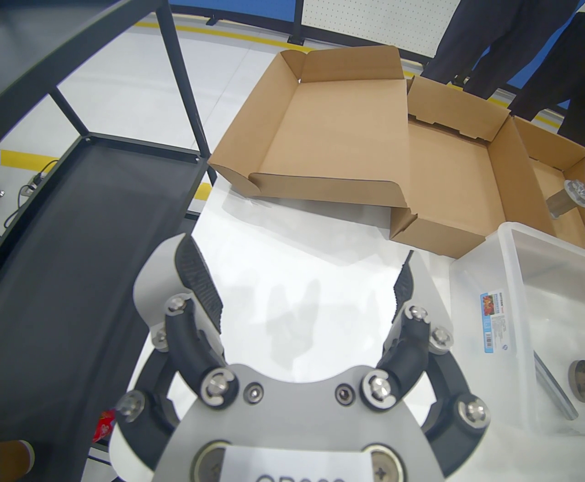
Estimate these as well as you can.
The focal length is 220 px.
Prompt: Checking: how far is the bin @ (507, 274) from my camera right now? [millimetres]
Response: Approximately 197 millimetres.

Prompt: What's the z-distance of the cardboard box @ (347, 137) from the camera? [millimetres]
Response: Approximately 323 millimetres.

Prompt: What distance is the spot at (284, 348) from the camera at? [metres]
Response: Approximately 0.239 metres.

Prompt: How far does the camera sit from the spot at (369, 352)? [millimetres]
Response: Approximately 242 millimetres.

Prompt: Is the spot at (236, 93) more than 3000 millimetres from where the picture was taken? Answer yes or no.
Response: No.

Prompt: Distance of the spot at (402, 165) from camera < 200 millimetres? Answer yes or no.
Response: No.

